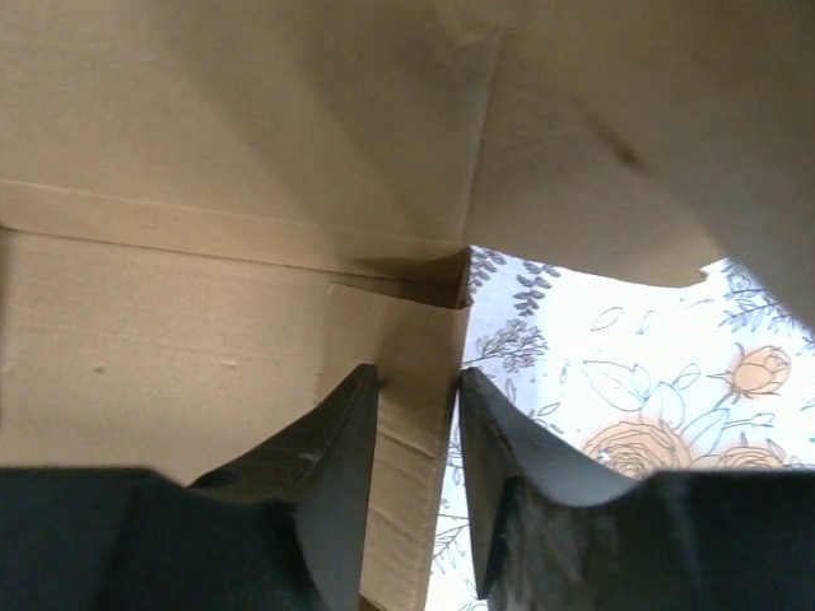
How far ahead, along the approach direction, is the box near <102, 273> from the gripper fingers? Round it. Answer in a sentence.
Projected onto the approach axis, the distance from the fingertips to the box near <102, 273> comes to 0.05 meters.
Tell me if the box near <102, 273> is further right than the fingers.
nope
